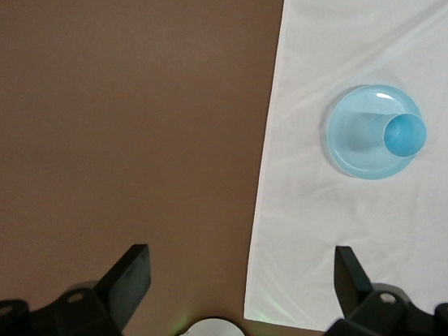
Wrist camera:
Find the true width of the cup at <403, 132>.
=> around 0.072 m
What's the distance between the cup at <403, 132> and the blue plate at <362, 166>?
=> around 0.114 m
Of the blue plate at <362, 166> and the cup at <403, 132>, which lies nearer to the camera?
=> the cup
